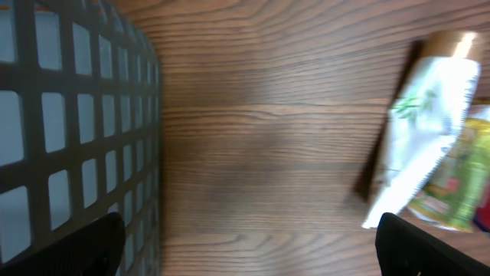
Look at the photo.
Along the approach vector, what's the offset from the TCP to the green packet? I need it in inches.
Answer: 5.0 inches.
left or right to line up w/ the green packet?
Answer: Right.
